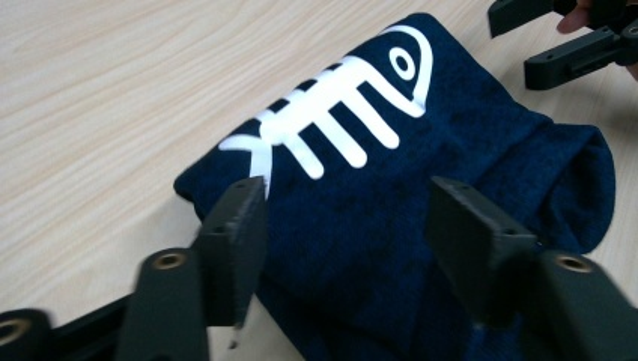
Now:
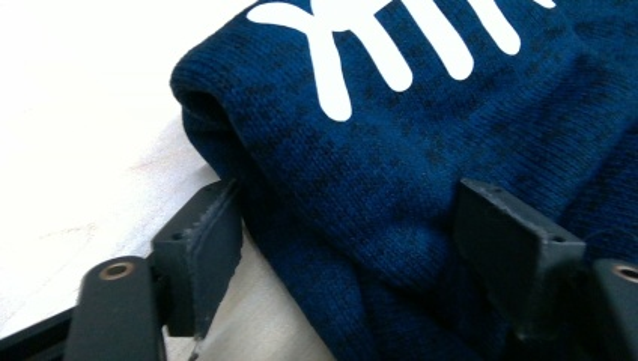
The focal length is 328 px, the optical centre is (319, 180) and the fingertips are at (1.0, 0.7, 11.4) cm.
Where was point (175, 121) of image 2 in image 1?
[165, 203]
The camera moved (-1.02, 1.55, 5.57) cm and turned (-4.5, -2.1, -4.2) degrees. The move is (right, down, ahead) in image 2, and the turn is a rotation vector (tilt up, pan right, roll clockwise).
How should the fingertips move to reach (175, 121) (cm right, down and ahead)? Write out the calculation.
Same point in image 1: (165, 203)
Lens distortion: small
With the camera's turn undone = (165, 203) rotated by (4.5, 2.1, 4.2) degrees = (179, 166)
Disparity in y = 166 - 121 = 45 px
Pixels from centre = 166 - 180 = -14 px
Depth = (focal length · move down - pixels from centre · move ahead) / disparity = (328 · 1.55 - (-14) · 5.57) / 45 = (508.4 - (-77.98)) / 45 = 586.38 / 45 = 13.0 cm
Right of the camera = (x - centre x) · depth / focal length = (175 - 319) · 13.0 / 328 = -5.7 cm
Down from the camera = (y - centre y) · depth / focal length = (121 - 180) · 13.0 / 328 = -2.3 cm
Offset = (right, down, depth) - fingertips = (-5.7, -2.3, 13.0) - (1.0, 0.7, 11.4) = (-6.7, -3.0, 1.6) cm
Would the fingertips close on that exact spot? no
